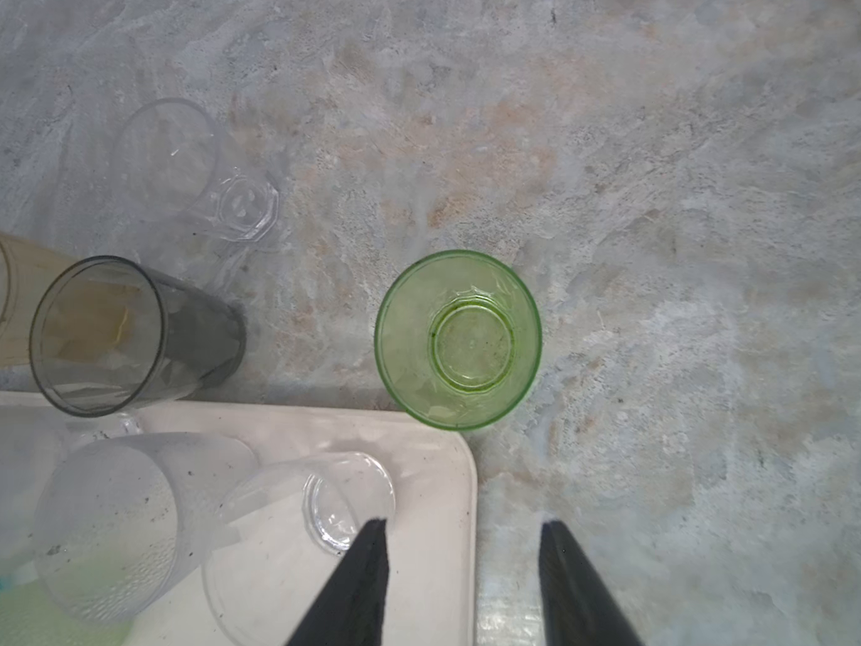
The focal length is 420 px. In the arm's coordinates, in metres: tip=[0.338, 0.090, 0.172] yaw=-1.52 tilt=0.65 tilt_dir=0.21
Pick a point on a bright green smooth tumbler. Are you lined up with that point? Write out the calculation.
Bright green smooth tumbler: at (460, 326)
Going straight down, the gripper lands at: (493, 442)
Offset right in the image ≈ -0.020 m
Offset up in the image ≈ 0.065 m
Image right, in the arm's axes = (cos(yaw), sin(yaw)) = (cos(-1.52), sin(-1.52)) = (0.051, -0.999)
Image up, in the arm's axes = (-sin(yaw), cos(yaw)) = (0.999, 0.051)
Move = offset right * image right + offset up * image up = -0.020 * (0.051, -0.999) + 0.065 * (0.999, 0.051) = (0.064, 0.023) m
Target = tip + move = (0.338, 0.090) + (0.064, 0.023) = (0.402, 0.113) m
Distance to move = sqrt(0.064^2 + 0.023^2) = 0.068 m
Lined up (within 0.02 m)? 0.068 >= 0.02, so no
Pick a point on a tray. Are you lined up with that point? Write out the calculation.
Tray: at (176, 645)
Going straight down, the gripper lands at: (493, 442)
Offset right in the image ≈ -0.196 m
Offset up in the image ≈ -0.115 m
Image right, in the arm's axes = (cos(yaw), sin(yaw)) = (cos(-1.52), sin(-1.52)) = (0.051, -0.999)
Image up, in the arm's axes = (-sin(yaw), cos(yaw)) = (0.999, 0.051)
Move = offset right * image right + offset up * image up = -0.196 * (0.051, -0.999) + (-0.115) * (0.999, 0.051) = (-0.125, 0.190) m
Target = tip + move = (0.338, 0.090) + (-0.125, 0.190) = (0.213, 0.280) m
Distance to move = sqrt((-0.125)^2 + 0.190^2) = 0.227 m
Lined up (within 0.02 m)? 0.227 >= 0.02, so no
